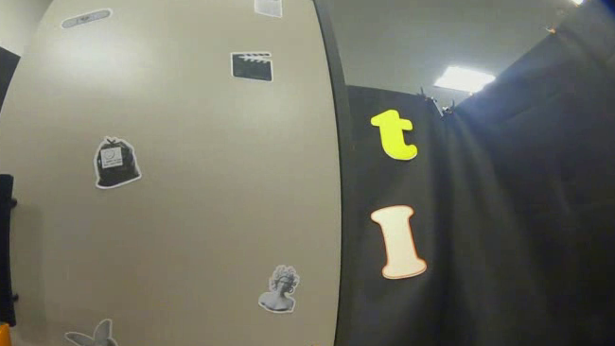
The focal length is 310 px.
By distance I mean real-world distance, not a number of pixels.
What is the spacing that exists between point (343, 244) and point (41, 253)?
28.7cm

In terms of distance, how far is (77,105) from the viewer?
0.214m

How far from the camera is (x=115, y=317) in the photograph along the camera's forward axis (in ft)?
0.610

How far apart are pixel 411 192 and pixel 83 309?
112.5 cm

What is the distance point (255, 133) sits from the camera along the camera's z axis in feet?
0.938

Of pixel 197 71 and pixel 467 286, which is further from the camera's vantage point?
pixel 467 286

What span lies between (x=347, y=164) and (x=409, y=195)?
880 millimetres

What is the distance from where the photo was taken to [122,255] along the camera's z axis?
0.671 feet

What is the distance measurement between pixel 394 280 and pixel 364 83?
44.84 inches

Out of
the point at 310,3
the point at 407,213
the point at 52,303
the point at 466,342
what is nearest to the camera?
the point at 52,303

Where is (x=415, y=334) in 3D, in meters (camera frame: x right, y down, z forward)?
(0.410, 0.584, 0.854)

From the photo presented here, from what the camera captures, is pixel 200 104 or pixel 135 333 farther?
pixel 200 104

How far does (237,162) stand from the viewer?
0.271 meters

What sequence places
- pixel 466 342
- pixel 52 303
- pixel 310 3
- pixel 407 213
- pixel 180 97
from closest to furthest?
1. pixel 52 303
2. pixel 180 97
3. pixel 310 3
4. pixel 466 342
5. pixel 407 213

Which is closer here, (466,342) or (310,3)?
(310,3)

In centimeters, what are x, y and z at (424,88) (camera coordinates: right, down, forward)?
(66.9, -54.2, 154.4)

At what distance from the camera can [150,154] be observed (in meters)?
0.236

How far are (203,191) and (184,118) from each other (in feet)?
0.262

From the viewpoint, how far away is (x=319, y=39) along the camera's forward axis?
0.362 meters

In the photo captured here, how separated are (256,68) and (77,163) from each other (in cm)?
21.0

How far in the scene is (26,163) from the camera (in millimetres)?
180

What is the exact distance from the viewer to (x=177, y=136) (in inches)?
9.88

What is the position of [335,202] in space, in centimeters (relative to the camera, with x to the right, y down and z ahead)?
(2.9, 3.3, 30.5)
